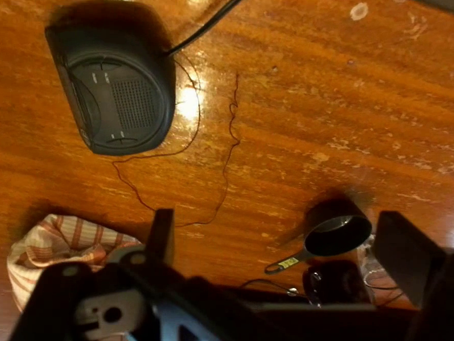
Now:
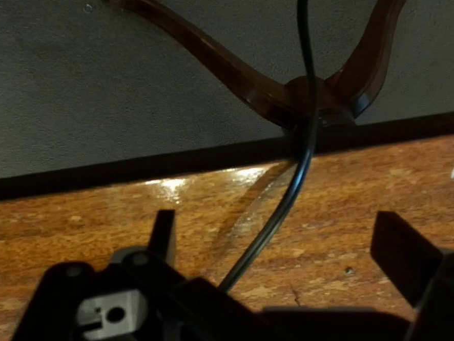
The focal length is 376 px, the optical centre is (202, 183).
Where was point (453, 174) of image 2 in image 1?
[351, 12]
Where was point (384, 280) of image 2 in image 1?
[290, 90]
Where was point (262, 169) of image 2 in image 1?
out of view
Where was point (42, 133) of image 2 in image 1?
out of view
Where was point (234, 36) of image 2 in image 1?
out of view
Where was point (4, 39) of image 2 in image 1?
out of view
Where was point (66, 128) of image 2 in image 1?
out of view
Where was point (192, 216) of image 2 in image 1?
out of view
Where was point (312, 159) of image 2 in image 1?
out of view
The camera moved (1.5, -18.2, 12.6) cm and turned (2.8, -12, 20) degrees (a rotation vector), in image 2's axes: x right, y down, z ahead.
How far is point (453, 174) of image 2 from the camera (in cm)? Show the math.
In image 1: (351, 12)
Lens distortion: small
With the camera's turn undone = (351, 12) rotated by (-2.8, 12, -20) degrees = (372, -38)
Parallax in y = -38 - 174 = -212 px
Pixels from centre = -38 - 183 = -221 px
Depth = (focal length * move down - pixels from centre * move ahead) / parallax = (376 * (-18.2) - (-221) * 12.6) / (-212) = (-6843.2 - (-2784.6)) / (-212) = -4058.6 / (-212) = 19.1 cm
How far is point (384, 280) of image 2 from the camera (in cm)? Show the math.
In image 1: (290, 90)
Lens distortion: small
With the camera's turn undone = (290, 90) rotated by (-2.8, 12, -20) degrees = (338, 64)
Parallax in y = 64 - 280 = -216 px
Pixels from centre = 64 - 183 = -119 px
Depth = (focal length * move down - pixels from centre * move ahead) / parallax = (376 * (-18.2) - (-119) * 12.6) / (-216) = (-6843.2 - (-1499.4)) / (-216) = -5343.8 / (-216) = 24.7 cm
